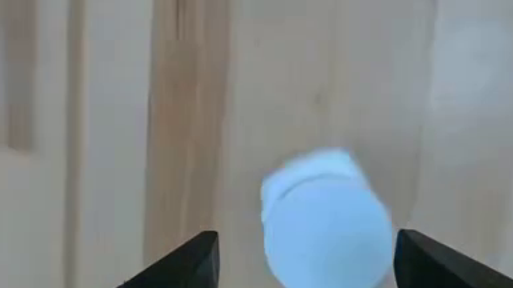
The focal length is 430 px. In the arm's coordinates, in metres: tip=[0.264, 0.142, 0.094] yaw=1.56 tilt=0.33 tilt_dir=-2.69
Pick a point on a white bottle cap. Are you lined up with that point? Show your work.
White bottle cap: pixel (327, 236)
Where the gripper would land: (312, 235)
Error right in the image ≈ 0.004 m
Error up in the image ≈ -0.001 m
Image right, in the arm's axes = (cos(yaw), sin(yaw)) = (cos(1.56), sin(1.56)) = (0.011, 1.000)
Image up, in the arm's axes = (-sin(yaw), cos(yaw)) = (-1.000, 0.011)
Move = error right * image right + error up * image up = 0.004 * (0.011, 1.000) + (-0.001) * (-1.000, 0.011) = (0.001, 0.004) m
Goal = tip + move = (0.264, 0.142) + (0.001, 0.004) = (0.265, 0.146) m
Distance to move = sqrt(0.001^2 + 0.004^2) = 0.004 m
Lined up (within 0.02 m)? 0.004 < 0.02, so yes
